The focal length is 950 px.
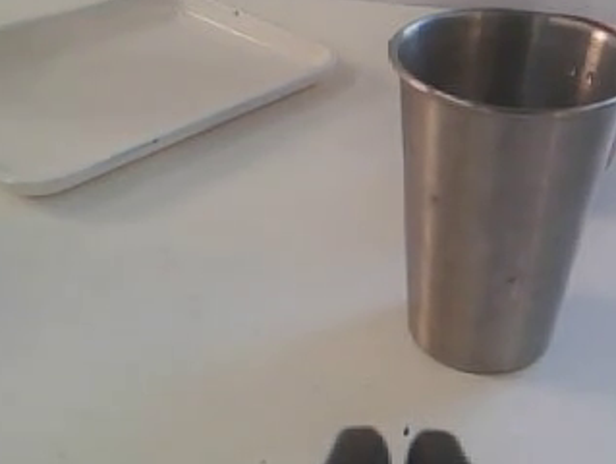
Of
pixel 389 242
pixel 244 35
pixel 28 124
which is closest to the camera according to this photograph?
pixel 389 242

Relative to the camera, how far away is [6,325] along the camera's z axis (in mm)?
401

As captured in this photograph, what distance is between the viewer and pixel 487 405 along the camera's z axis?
0.359m

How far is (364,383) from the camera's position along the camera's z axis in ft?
1.212

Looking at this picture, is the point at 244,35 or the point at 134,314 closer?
the point at 134,314

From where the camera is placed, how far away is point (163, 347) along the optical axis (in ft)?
1.274

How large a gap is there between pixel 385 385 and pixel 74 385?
0.119 m

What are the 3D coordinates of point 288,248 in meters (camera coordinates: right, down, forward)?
(-0.009, 0.008, 0.446)

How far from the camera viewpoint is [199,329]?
1.303 ft

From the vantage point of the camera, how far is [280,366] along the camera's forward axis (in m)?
0.378

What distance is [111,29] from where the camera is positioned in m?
0.654

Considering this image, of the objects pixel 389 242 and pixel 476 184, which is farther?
pixel 389 242

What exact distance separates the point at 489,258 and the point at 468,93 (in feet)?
0.235

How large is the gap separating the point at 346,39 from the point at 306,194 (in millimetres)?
208

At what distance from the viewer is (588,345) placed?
38.7 centimetres

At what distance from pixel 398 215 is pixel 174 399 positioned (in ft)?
0.524

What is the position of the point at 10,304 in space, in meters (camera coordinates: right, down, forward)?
(-0.124, 0.031, 0.413)

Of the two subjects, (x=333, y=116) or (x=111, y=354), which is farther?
(x=333, y=116)

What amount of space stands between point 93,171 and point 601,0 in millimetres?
402

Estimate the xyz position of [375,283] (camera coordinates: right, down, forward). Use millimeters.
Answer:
(30, 23, 425)

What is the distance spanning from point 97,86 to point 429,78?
292 mm

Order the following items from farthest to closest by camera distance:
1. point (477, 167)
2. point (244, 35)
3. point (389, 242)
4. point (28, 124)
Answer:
point (244, 35), point (28, 124), point (389, 242), point (477, 167)

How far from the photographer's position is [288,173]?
1.660 ft
